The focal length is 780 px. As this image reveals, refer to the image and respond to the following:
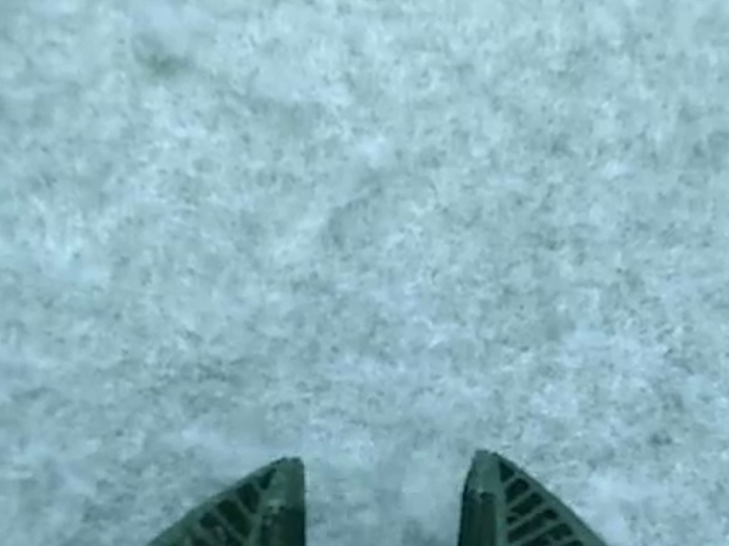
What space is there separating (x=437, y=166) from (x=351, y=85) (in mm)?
20

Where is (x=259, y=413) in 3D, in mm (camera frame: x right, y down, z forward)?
(-17, 23, 123)

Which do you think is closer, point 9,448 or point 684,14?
point 9,448

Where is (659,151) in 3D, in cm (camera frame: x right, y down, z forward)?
(5.2, -2.2, 14.1)

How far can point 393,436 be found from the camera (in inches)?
4.92

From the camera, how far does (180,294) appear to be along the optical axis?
0.412ft

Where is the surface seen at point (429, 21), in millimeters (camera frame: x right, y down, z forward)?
(11, -44, 141)

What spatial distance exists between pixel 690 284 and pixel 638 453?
1.22 inches

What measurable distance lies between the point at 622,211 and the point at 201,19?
0.080m

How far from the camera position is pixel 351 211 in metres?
0.132

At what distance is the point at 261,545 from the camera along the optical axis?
0.099 meters

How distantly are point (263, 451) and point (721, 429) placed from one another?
7.7 cm

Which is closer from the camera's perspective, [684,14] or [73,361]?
[73,361]

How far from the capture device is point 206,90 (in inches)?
5.25

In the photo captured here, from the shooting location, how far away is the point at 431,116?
0.137m

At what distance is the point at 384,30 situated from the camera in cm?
14.0

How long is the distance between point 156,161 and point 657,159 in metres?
0.087

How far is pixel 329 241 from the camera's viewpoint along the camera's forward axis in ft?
0.427

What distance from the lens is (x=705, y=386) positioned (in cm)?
13.3

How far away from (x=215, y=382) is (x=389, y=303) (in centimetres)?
3.1
